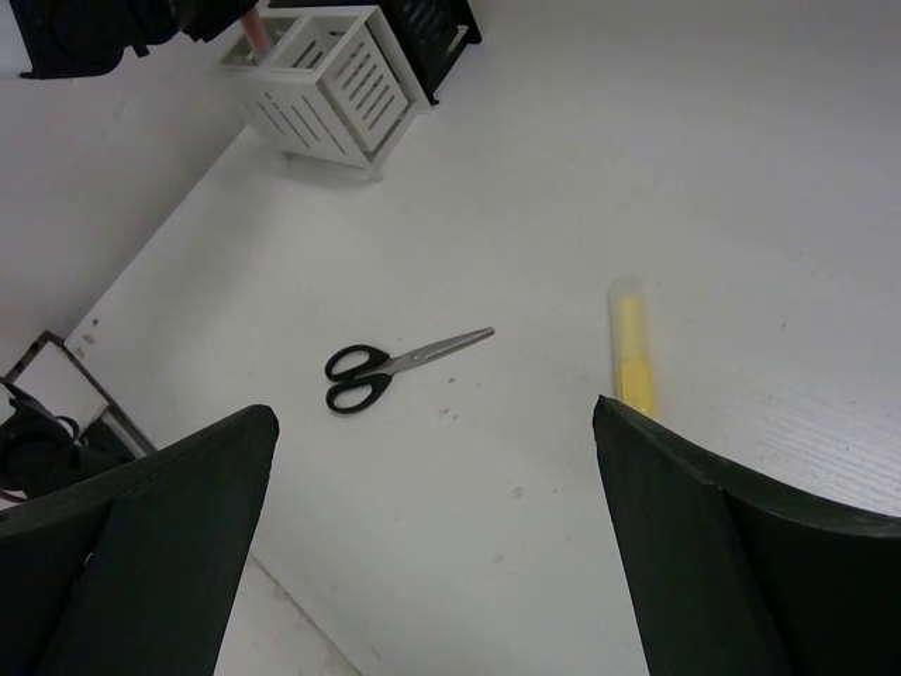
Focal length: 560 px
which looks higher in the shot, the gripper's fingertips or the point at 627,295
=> the point at 627,295
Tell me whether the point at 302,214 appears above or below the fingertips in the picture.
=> above
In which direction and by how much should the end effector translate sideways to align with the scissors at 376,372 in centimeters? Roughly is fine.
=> left by 6
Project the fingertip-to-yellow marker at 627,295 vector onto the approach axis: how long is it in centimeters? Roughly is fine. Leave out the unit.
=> 22
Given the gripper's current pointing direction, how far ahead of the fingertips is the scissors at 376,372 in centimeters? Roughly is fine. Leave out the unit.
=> 21
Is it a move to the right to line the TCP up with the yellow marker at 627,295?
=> yep
